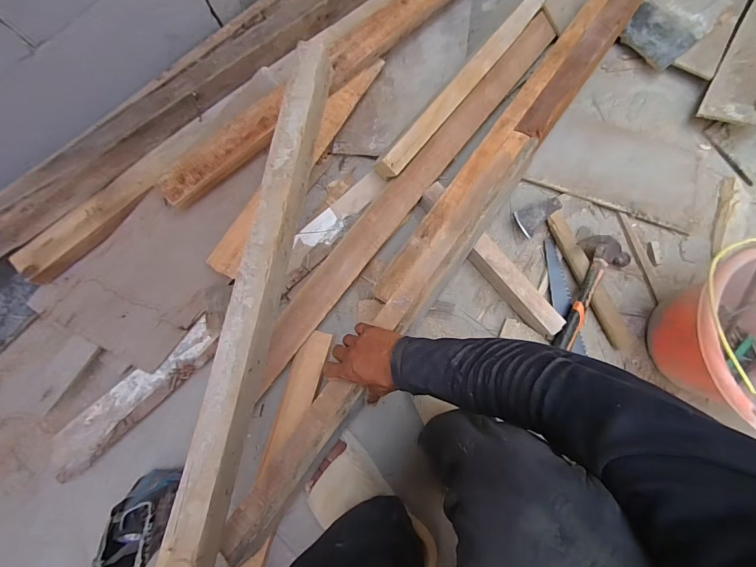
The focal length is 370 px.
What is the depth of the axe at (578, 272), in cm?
71.2
